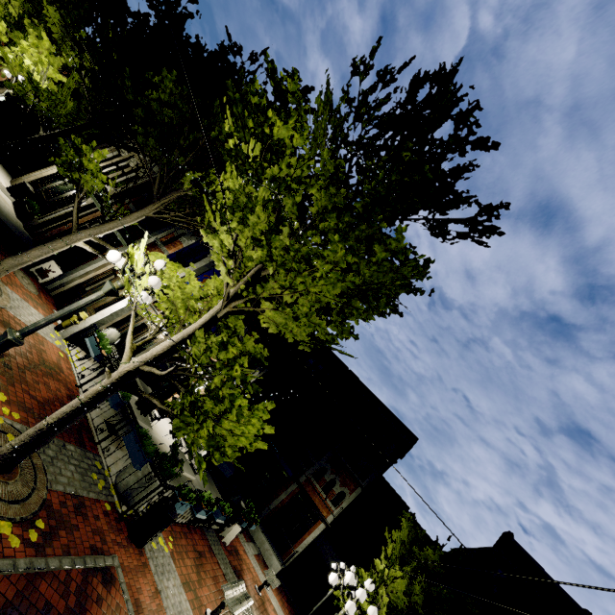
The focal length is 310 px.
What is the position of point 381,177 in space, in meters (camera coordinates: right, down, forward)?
(1.06, -1.85, 4.37)

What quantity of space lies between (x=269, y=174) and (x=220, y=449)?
376 cm

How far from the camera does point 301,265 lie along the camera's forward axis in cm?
461

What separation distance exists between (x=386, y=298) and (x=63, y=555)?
704 centimetres

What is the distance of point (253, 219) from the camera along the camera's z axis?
4.45m

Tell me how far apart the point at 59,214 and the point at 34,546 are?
1417 cm

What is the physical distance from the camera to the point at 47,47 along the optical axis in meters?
14.1

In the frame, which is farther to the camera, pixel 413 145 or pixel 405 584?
pixel 405 584

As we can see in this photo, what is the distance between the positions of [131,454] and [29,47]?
18.6 metres

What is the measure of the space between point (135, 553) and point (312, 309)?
6683 mm

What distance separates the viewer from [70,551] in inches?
198

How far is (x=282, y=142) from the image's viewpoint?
5.63m

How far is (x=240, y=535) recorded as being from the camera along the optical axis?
51.4 feet

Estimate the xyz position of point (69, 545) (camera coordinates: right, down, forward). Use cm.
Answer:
(-392, 392, 507)

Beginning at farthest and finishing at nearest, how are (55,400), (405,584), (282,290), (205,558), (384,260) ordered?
1. (405,584)
2. (205,558)
3. (55,400)
4. (384,260)
5. (282,290)

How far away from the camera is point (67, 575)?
15.4ft

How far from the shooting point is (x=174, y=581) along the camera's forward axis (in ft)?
23.9

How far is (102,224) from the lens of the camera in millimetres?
8633

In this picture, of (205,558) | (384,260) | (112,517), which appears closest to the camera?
(384,260)

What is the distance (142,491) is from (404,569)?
1316 centimetres

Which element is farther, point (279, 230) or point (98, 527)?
point (98, 527)

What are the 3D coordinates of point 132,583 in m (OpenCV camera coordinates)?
(-3.37, 5.31, 5.91)
